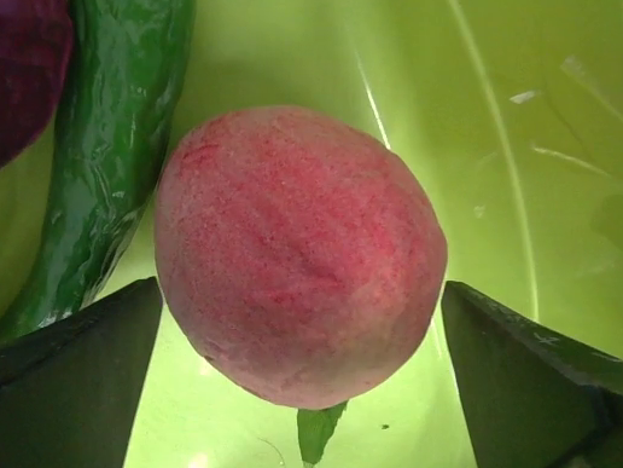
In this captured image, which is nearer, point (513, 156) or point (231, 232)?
point (231, 232)

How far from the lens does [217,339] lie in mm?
113

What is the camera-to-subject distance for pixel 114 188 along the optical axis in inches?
4.82

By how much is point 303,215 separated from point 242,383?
44 millimetres

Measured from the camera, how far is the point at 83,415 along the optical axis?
3.89 inches

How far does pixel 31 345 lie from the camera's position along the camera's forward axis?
0.306 ft

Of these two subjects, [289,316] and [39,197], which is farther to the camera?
[39,197]

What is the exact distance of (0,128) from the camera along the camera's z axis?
0.331 ft

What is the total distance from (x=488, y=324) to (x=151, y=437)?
0.132m

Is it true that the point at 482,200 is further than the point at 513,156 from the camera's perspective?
Yes

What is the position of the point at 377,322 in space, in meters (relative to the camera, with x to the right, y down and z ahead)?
(0.013, 0.018, 0.107)

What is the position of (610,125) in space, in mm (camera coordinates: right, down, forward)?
(58, -21, 100)

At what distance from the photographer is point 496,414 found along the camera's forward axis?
108 millimetres

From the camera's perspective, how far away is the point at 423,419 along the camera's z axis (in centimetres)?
21.6

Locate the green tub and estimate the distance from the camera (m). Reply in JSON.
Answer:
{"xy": [517, 111], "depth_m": 0.122}

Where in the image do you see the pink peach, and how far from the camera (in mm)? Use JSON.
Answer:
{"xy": [300, 244], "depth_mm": 104}

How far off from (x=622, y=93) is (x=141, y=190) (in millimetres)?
105

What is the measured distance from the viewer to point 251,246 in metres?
0.106

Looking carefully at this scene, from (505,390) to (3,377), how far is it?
3.51 inches
